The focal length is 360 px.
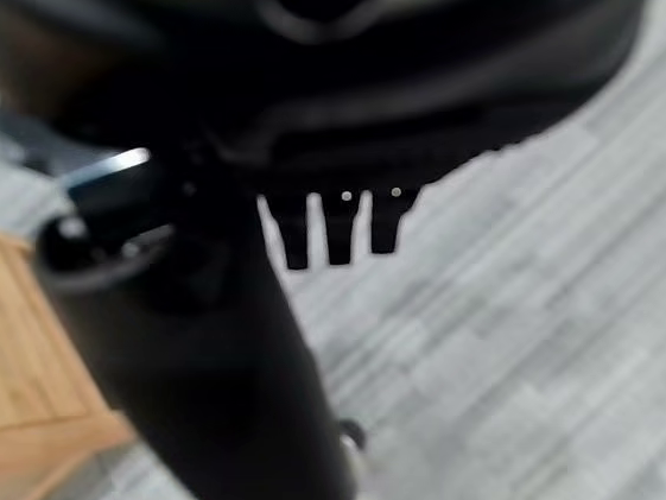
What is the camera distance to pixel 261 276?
6.7cm

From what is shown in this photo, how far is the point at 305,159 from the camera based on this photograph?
0.061 metres

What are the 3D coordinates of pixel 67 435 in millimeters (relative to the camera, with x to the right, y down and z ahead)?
(-314, 219, 424)

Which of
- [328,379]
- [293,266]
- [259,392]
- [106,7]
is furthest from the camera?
[328,379]

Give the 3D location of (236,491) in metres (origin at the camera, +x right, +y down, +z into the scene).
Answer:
(-0.017, 0.044, 0.064)

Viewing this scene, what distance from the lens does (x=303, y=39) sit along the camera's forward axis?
43mm

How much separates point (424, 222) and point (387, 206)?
55.3 cm

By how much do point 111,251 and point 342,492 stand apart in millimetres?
72

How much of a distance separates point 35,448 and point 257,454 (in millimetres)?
478

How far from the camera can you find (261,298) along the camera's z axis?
6.5cm

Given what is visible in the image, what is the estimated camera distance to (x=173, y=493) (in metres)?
0.579

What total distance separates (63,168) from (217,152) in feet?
0.087

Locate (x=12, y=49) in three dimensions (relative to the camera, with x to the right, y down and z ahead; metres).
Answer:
(-0.040, -0.025, 0.045)

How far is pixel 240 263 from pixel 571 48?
0.188 feet

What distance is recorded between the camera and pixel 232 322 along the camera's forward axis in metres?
0.061

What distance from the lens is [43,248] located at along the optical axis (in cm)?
7.1

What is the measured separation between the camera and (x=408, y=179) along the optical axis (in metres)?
0.070

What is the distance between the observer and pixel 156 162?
6.3 centimetres

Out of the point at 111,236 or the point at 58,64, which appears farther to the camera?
the point at 111,236

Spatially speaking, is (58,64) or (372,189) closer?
(58,64)

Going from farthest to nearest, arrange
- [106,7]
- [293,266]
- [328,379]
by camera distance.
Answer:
[328,379], [293,266], [106,7]
